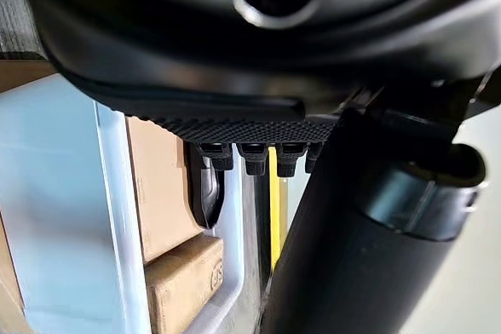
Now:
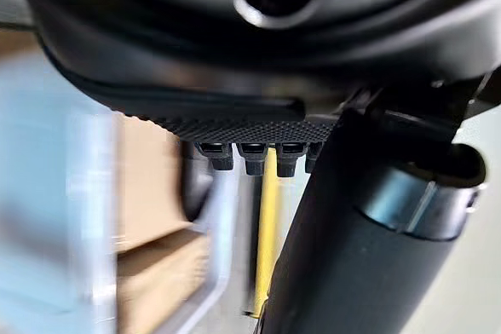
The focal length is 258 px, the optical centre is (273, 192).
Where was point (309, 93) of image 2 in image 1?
on the gripper
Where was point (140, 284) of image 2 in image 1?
[166, 290]
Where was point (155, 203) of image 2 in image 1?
[172, 212]
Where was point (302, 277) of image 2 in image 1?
on the gripper
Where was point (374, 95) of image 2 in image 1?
on the gripper
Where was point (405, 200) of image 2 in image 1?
on the gripper
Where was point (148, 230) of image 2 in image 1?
[168, 238]
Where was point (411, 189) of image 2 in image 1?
on the gripper
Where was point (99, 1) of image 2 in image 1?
on the gripper
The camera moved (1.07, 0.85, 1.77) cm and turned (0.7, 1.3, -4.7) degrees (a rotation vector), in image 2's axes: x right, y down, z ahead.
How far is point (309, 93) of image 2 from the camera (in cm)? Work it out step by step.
Match in image 1: it moves with the camera, so can't triangulate
Depth ≈ 5.1 cm
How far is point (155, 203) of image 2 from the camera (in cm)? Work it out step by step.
Match in image 1: (172, 212)
Lens distortion: small
Without the rotation = (172, 212) rotated by (-0.7, -1.3, 4.7) degrees = (164, 207)
Parallax in x = 164 - 155 = 9 px, too small to triangulate
Depth ≈ 52.5 cm
